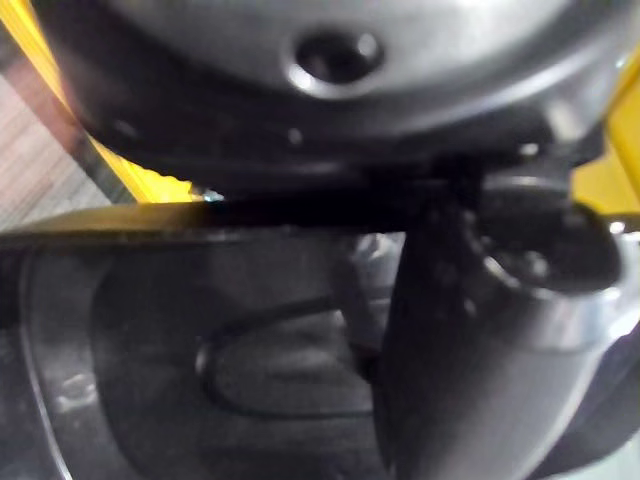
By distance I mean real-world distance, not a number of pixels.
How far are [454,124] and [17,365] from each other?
0.482 ft

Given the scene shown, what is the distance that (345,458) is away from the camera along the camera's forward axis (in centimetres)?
12.0

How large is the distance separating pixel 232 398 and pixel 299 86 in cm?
11.2

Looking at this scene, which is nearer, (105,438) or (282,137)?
(282,137)

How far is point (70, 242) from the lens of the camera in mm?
62

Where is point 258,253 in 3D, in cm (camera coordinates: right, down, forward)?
(-2.4, -0.1, 9.4)

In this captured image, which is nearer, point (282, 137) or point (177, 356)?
point (282, 137)

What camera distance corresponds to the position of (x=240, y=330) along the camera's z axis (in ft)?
0.343

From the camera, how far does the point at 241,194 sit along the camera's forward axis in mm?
61

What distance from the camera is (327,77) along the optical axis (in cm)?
4.0

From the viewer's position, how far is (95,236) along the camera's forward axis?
6.0 cm

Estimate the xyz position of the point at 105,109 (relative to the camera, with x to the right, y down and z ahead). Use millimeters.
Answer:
(-34, -22, 44)

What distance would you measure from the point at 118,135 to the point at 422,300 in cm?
5.6

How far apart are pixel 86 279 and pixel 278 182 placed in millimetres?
91

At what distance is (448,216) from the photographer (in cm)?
4.4

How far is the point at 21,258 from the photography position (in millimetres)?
90

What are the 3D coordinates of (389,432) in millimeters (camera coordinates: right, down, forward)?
(12, 37, 63)

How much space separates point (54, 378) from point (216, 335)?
2.40 inches

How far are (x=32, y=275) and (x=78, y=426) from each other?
62mm

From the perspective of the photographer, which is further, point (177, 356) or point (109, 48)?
point (177, 356)

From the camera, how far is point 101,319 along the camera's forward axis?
0.350ft
